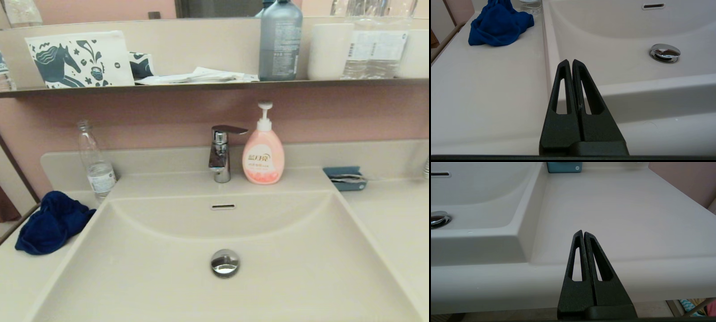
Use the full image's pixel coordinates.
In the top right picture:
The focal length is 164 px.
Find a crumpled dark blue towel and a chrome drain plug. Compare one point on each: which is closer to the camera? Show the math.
Crumpled dark blue towel: pixel (498, 24), depth ≈ 35.0 cm
Chrome drain plug: pixel (665, 53), depth ≈ 41.2 cm
Depths: 35.0 < 41.2
Closer to the camera: crumpled dark blue towel
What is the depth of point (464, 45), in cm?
35.8
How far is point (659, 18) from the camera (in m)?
0.464
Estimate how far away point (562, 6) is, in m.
0.430
